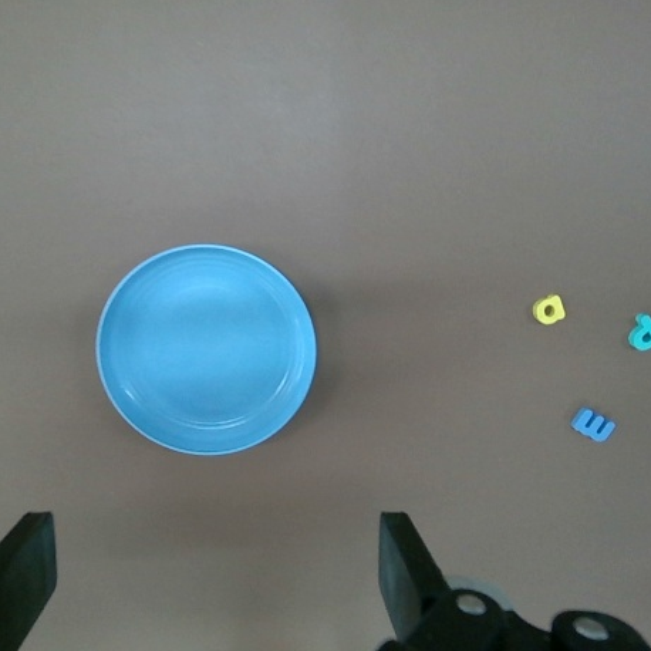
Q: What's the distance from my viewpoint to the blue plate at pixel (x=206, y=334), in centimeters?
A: About 50.9 centimeters.
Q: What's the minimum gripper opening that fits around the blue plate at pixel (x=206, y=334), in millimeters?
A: About 195 millimeters.
